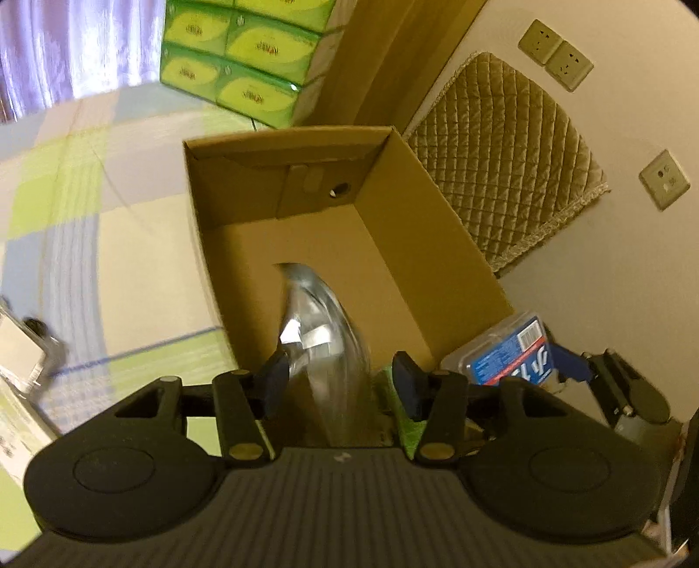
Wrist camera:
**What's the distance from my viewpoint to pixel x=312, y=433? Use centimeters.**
In this image, the depth of pixel x=312, y=433 is roughly 28.2cm.

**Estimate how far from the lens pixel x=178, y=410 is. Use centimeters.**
The photo places pixel x=178, y=410 at a depth of 7.4cm.

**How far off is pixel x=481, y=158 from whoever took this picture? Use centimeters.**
The range from the camera to pixel x=481, y=158 is 64.2cm.

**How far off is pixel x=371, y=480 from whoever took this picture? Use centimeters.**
The camera is separated from pixel x=371, y=480 by 5.3cm.

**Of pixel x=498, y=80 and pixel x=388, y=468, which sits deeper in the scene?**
For pixel x=498, y=80 versus pixel x=388, y=468, the deeper object is pixel x=498, y=80.

